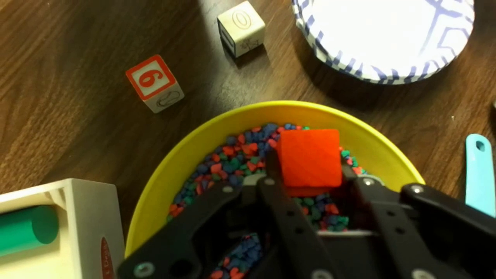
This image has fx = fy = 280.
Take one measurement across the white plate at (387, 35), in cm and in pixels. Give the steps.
Real size ≈ 12.6 cm
Edge pixels: (308, 42), (467, 42)
Size in pixels = 467 - 308 = 159 px
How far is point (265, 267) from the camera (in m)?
0.083
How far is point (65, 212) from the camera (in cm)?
22.5
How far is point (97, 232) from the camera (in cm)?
18.6
